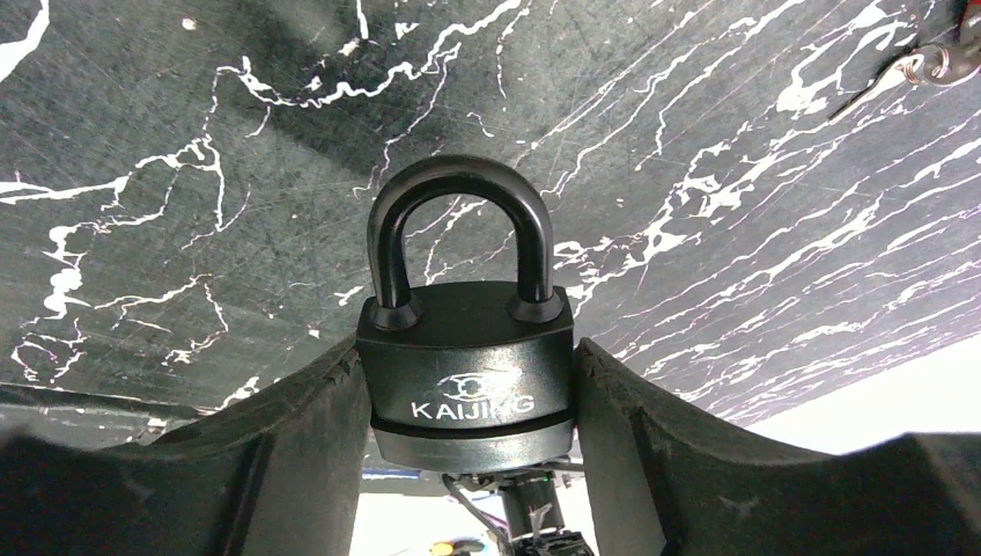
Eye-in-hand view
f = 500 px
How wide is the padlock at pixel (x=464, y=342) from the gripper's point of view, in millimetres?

It's about 53 millimetres across.

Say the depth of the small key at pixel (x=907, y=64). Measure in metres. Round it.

Its depth is about 0.18 metres.

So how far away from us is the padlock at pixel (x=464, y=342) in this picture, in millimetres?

Looks like 117 millimetres.

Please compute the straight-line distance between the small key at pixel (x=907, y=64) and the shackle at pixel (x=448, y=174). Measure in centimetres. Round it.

Estimated: 19 centimetres.

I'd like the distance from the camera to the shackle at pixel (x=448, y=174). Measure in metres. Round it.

About 0.10 metres from the camera.

